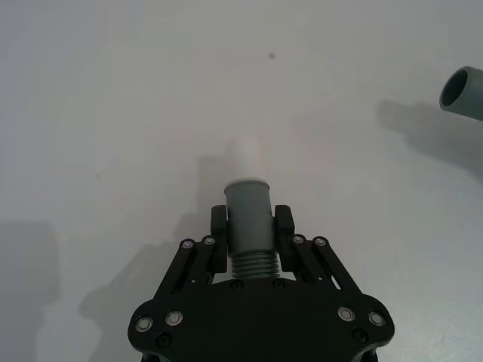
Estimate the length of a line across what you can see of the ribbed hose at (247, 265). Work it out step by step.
Physical span ≈ 2.4 cm
Opposite edges: (231, 266), (276, 264)
Apparent span = √((276 − 231)² + (266 − 264)²) = 45 px
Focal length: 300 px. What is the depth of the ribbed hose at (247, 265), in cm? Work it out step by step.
Distance = focal length × physical span ÷ apparent span = 300 × 2.4 ÷ 45 = 16.0 cm
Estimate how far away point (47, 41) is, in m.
0.27
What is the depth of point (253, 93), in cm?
24.7
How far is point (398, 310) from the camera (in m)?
0.18
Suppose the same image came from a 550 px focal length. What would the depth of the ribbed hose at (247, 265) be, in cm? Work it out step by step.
Distance = focal length × physical span ÷ apparent span = 550 × 2.4 ÷ 45 = 29.3 cm
